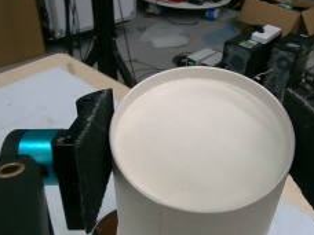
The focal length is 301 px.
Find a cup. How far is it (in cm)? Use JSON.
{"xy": [198, 128], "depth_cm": 9.3}
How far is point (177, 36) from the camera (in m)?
2.531
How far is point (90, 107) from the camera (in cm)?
9.1
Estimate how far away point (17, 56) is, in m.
1.923
